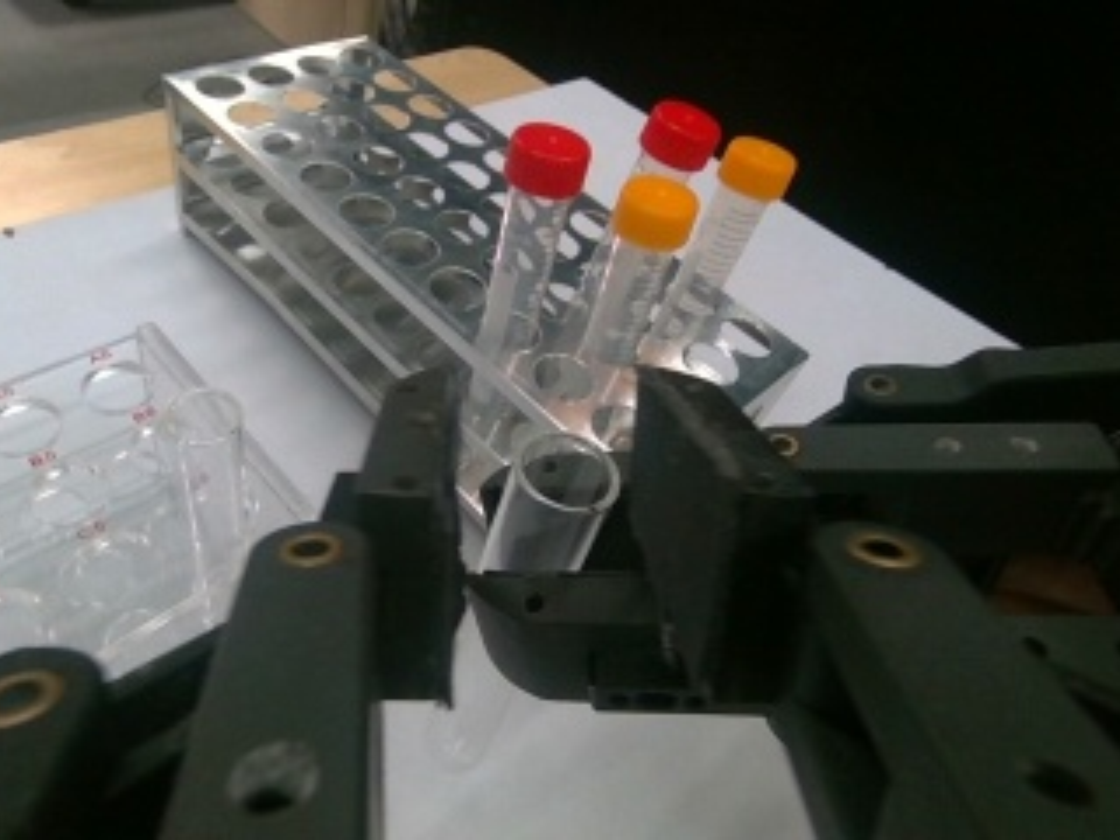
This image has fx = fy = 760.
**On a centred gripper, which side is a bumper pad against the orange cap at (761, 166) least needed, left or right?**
left

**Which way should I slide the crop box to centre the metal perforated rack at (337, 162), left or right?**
left

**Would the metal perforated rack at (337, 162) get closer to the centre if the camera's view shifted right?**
no

